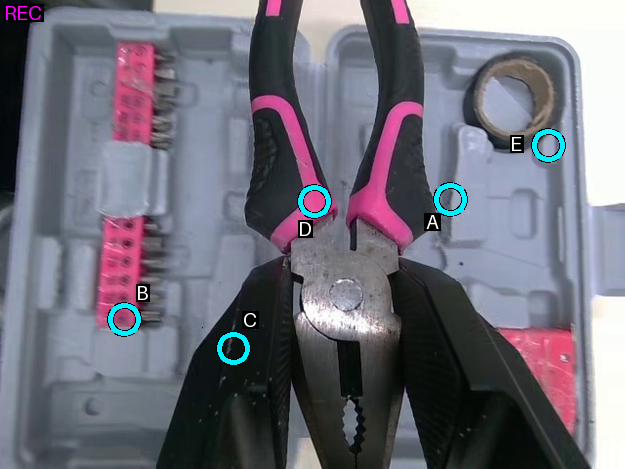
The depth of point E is 7 inches.
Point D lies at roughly 3 inches from the camera.
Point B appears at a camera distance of 6 inches.
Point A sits 7 inches from the camera.
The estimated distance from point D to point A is 4 inches.
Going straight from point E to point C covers 7 inches.
